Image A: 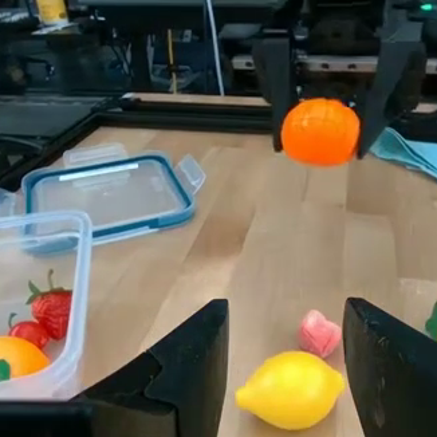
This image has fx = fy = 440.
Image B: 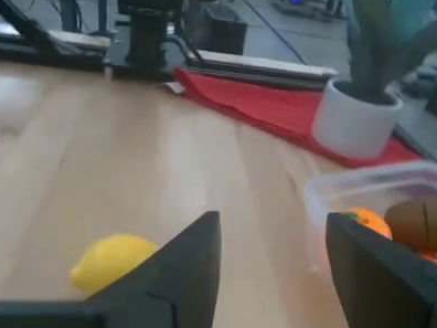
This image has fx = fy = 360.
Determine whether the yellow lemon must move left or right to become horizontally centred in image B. Right.
